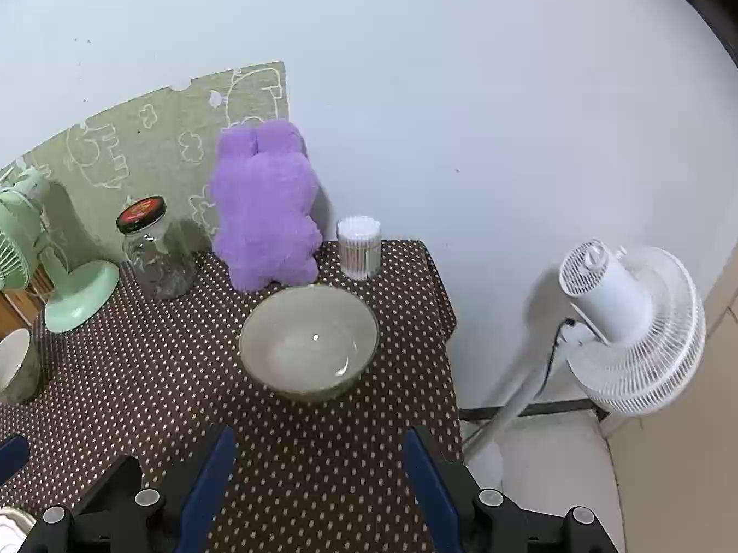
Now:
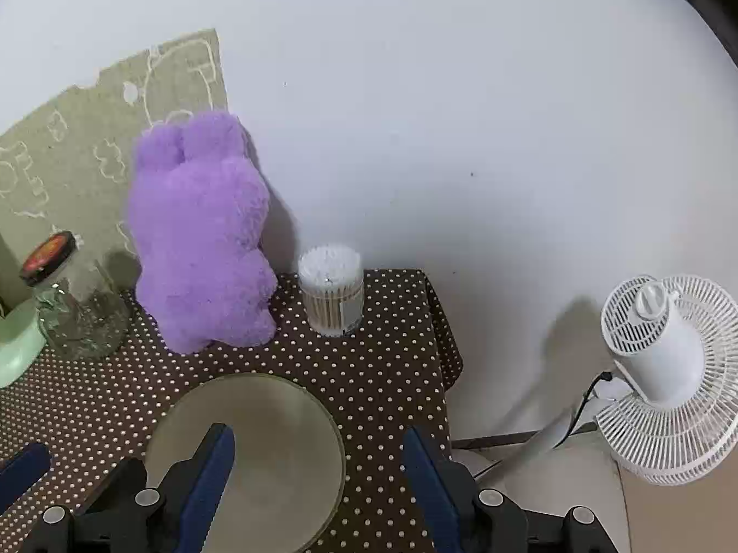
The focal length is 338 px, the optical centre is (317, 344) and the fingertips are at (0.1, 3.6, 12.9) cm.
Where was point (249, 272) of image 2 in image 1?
[304, 230]
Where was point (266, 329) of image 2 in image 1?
[312, 271]
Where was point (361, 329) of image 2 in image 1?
[379, 276]
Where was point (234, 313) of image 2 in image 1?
[293, 257]
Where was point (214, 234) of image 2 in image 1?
[283, 202]
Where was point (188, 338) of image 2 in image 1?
[255, 277]
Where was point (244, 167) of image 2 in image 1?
[302, 161]
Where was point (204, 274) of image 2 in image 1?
[274, 228]
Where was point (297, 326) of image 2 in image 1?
[333, 274]
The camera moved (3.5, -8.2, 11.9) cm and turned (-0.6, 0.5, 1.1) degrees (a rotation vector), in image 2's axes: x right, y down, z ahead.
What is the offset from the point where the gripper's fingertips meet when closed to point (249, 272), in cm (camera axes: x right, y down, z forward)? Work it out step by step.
In image 1: (304, 230)
Lens distortion: small
Corrected for the turn = (304, 230) rotated by (0.6, -0.5, -1.1) degrees = (299, 226)
Disparity in x = 299 - 249 = 50 px
Pixels from centre = 299 - 317 = -18 px
Depth = (focal length * move right - pixels from centre * move ahead) / disparity = (338 * 3.5 - (-18) * 11.9) / 50 = (1183 - (-214.2)) / 50 = 1397.2 / 50 = 27.9 cm
Right of the camera ~ -5.7 cm
Down from the camera ~ -6.1 cm
From the fingertips = (right, down, depth) - fingertips = (-5.7, -6.1, 27.9) - (0.1, 3.6, 12.9) = (-5.8, -9.7, 15.0) cm
Would the fingertips close on that exact spot? no
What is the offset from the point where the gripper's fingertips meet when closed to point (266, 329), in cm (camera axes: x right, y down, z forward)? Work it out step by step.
In image 1: (312, 271)
Lens distortion: small
Corrected for the turn = (312, 271) rotated by (0.6, -0.5, -1.1) degrees = (308, 267)
Disparity in y = 267 - 329 = -62 px
Pixels from centre = 267 - 344 = -77 px
Depth = (focal length * move down - pixels from centre * move ahead) / disparity = (338 * (-8.2) - (-77) * 11.9) / (-62) = (-2771.6 - (-916.3)) / (-62) = -1855.3 / (-62) = 29.9 cm
Right of the camera = (x - centre x) * depth / focal length = (266 - 317) * 29.9 / 338 = -4.5 cm
Down from the camera = (y - centre y) * depth / focal length = (329 - 344) * 29.9 / 338 = -1.3 cm
From the fingertips = (right, down, depth) - fingertips = (-4.5, -1.3, 29.9) - (0.1, 3.6, 12.9) = (-4.6, -4.9, 17.0) cm
Would the fingertips close on that exact spot? no
